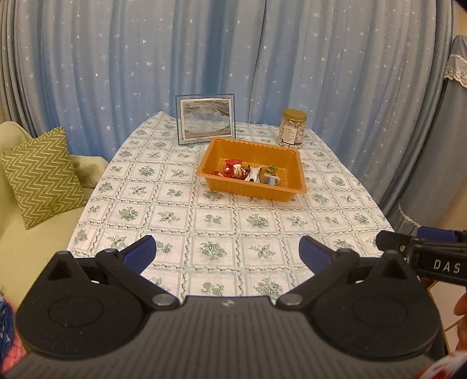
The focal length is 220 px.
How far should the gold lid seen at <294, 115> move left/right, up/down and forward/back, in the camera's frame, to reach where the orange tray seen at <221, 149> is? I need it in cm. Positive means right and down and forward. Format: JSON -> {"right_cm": -26.6, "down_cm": 14.6, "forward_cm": -7.2}
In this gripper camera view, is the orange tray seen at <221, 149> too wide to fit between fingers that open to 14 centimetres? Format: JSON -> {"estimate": true}
